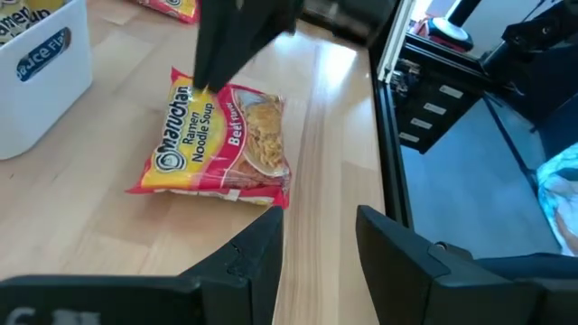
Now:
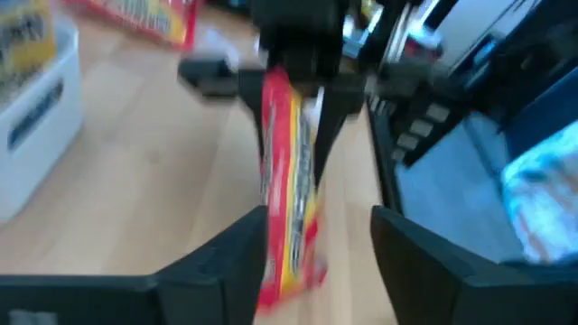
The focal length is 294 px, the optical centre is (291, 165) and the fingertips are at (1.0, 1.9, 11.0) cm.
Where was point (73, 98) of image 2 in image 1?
[82, 50]
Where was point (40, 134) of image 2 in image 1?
[49, 73]
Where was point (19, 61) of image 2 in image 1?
[27, 2]
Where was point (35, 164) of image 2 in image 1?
[45, 103]
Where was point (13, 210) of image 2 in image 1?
[21, 151]
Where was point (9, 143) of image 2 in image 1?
[18, 73]
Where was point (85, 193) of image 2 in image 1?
[91, 138]
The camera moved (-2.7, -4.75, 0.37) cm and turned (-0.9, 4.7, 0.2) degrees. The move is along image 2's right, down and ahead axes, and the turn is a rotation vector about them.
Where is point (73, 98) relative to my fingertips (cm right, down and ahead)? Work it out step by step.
Same point in image 1: (82, 50)
Lens distortion: small
Corrected for the turn = (82, 50) rotated by (0.9, -4.7, -0.2) degrees = (41, 38)
Disparity in y = 38 - 98 = -60 px
Pixels from centre = 38 - 165 = -127 px
Depth = (focal length * move down - pixels from centre * move ahead) / disparity = (294 * (-4.75) - (-127) * 0.37) / (-60) = (-1396.5 - (-46.99)) / (-60) = -1349.51 / (-60) = 22.5 cm
Right of the camera: about -17.0 cm
Down from the camera: about -5.2 cm
From the fingertips = (right, down, depth) - fingertips = (-17.0, -5.2, 22.5) - (1.0, 1.9, 11.0) = (-18.0, -7.1, 11.5) cm
Between the fingers? no
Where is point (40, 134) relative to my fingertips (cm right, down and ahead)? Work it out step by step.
Same point in image 1: (49, 73)
Lens distortion: small
Corrected for the turn = (49, 73) rotated by (0.9, -4.7, -0.2) degrees = (4, 62)
Disparity in y = 62 - 134 = -72 px
Pixels from centre = 62 - 165 = -103 px
Depth = (focal length * move down - pixels from centre * move ahead) / disparity = (294 * (-4.75) - (-103) * 0.37) / (-72) = (-1396.5 - (-38.11)) / (-72) = -1358.39 / (-72) = 18.9 cm
Right of the camera: about -16.4 cm
Down from the camera: about -2.1 cm
From the fingertips = (right, down, depth) - fingertips = (-16.4, -2.1, 18.9) - (1.0, 1.9, 11.0) = (-17.4, -4.0, 7.9) cm
Between the fingers? no
